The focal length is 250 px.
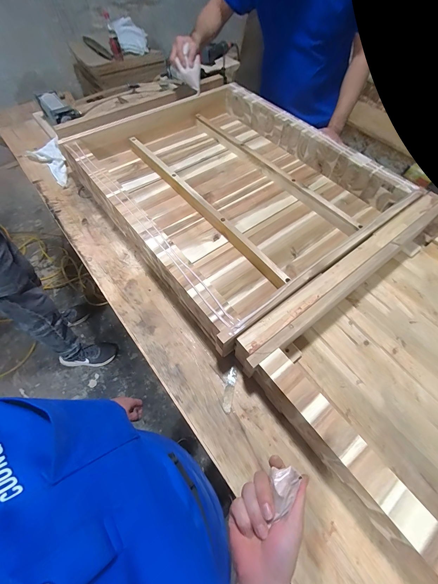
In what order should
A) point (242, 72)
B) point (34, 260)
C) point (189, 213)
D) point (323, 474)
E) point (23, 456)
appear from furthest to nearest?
1. point (242, 72)
2. point (34, 260)
3. point (189, 213)
4. point (323, 474)
5. point (23, 456)

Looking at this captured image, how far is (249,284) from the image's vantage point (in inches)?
25.05

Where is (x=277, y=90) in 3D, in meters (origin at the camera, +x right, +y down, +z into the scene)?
(0.252, -0.860, 1.087)

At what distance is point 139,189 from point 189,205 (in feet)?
0.619

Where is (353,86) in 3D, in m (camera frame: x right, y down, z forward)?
(0.486, -0.744, 0.922)

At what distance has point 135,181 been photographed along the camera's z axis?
0.833 metres

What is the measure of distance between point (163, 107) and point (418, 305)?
102.0cm

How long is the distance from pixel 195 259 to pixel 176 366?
0.277m

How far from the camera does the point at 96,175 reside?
0.703 m

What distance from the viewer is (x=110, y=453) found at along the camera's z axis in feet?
0.717

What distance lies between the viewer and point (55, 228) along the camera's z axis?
1.754 meters

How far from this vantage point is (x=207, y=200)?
2.602 ft

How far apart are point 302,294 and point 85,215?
0.677 metres

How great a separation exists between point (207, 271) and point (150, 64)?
1.986 m

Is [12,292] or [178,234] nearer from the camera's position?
[178,234]

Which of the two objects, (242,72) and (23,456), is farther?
(242,72)

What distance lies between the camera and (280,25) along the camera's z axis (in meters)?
0.939

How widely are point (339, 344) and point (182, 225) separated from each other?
0.517m

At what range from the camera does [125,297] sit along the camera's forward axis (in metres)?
0.639

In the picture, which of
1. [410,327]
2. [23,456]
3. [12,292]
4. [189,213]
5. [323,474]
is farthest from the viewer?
[12,292]

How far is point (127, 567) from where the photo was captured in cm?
17.4

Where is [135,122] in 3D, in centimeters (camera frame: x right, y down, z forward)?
(-28.4, -57.6, 86.4)

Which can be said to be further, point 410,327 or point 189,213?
point 189,213
